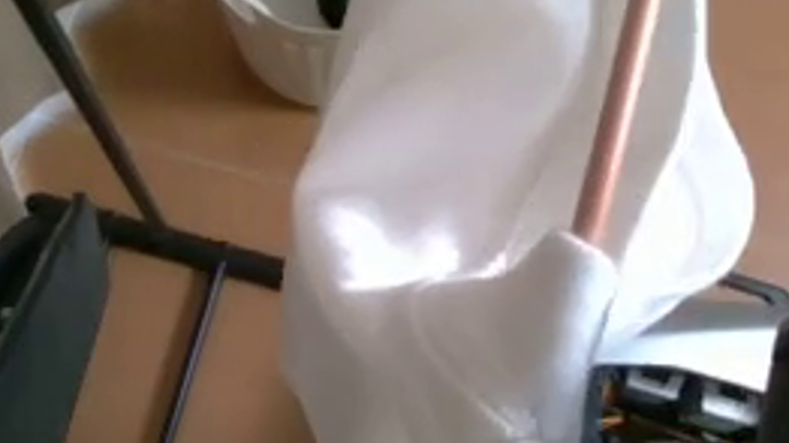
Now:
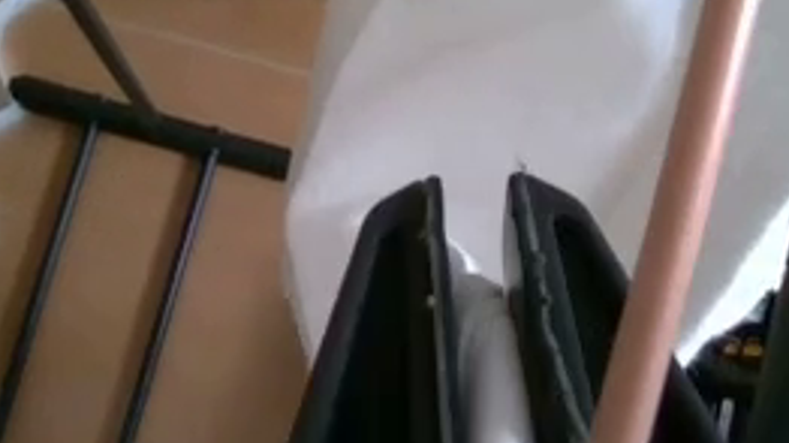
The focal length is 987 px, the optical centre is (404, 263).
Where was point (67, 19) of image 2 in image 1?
[87, 136]
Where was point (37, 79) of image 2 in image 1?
[53, 196]
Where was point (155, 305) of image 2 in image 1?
[162, 414]
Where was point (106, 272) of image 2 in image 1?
[115, 382]
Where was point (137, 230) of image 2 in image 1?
[145, 340]
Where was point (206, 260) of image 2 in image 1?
[212, 369]
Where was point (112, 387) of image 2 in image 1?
out of view
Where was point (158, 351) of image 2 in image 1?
out of view
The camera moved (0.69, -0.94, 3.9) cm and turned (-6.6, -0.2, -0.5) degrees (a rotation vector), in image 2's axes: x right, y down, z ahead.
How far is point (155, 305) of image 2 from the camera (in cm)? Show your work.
Same point in image 1: (162, 414)
Lens distortion: small
Without the rotation = (162, 414) rotated by (6.6, 0.2, 0.5) degrees = (167, 297)
Disparity in x = 167 - 155 = 12 px
Pixels from centre = 167 - 404 = -237 px
Depth = (focal length × move right - pixels from centre × move ahead) / disparity = (987 × 0.69 - (-237) × 3.9) / 12 = (681.03 - (-924.3)) / 12 = 1605.33 / 12 = 133.8 cm
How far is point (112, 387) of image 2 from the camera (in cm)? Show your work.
Same point in image 1: out of view, so can't triangulate
Depth ≈ 131.8 cm
